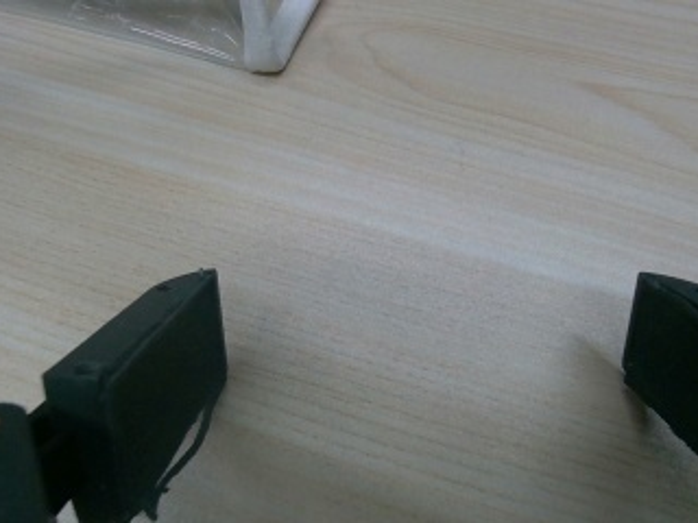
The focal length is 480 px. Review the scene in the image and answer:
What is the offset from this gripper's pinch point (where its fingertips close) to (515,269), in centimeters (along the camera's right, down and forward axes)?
(2.4, -0.5, 0.2)

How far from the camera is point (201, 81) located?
0.148 metres

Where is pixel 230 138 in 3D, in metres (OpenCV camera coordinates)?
(-0.033, -0.035, 0.137)

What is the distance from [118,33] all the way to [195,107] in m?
0.045

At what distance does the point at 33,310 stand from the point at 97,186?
0.036m

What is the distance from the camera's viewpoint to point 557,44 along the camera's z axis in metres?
0.151

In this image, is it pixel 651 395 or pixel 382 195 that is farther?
pixel 382 195

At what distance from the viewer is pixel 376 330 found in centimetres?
10.8

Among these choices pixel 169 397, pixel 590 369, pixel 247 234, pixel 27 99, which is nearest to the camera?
pixel 169 397

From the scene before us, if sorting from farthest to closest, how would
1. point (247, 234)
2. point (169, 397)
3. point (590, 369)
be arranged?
point (247, 234) > point (590, 369) > point (169, 397)

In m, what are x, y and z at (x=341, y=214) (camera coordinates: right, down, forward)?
(-0.002, -0.012, 0.123)

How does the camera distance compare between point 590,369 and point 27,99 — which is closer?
point 590,369

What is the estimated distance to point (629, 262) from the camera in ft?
0.369

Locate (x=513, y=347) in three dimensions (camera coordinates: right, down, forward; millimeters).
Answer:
(37, 19, 104)

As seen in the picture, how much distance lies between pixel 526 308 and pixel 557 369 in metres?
0.015

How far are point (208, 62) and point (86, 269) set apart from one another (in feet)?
0.247

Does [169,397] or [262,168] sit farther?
[262,168]

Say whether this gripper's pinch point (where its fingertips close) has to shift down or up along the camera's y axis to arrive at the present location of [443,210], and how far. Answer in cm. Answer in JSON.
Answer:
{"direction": "up", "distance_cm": 2.0}

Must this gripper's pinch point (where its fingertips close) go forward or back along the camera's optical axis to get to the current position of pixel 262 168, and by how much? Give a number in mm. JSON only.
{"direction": "forward", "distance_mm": 20}

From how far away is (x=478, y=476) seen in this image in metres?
0.092

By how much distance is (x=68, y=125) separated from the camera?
0.463 feet

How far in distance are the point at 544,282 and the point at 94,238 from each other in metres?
0.111

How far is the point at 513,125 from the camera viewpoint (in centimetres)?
13.5

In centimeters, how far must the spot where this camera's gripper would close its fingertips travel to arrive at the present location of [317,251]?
2.7

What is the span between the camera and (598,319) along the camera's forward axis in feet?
0.348

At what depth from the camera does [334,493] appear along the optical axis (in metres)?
0.092

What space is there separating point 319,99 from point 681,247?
10.7 cm
